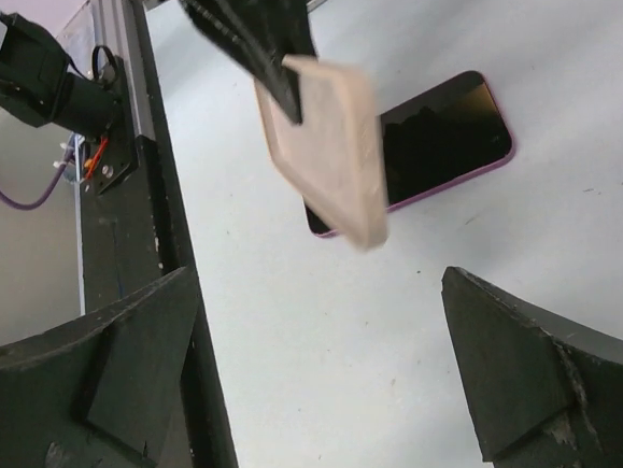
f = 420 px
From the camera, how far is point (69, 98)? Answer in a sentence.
That's 463 millimetres.
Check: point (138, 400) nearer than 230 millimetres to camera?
yes
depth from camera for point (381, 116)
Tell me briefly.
Close to 302 millimetres.
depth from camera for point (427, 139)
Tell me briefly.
277 millimetres, roughly.
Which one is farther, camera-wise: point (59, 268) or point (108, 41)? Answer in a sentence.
Point (108, 41), it's more distant.
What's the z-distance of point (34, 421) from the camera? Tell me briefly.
Depth: 67 millimetres.
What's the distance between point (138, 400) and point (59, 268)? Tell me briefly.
Best guess: 485 millimetres.
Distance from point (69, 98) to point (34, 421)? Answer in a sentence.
It's about 488 millimetres.
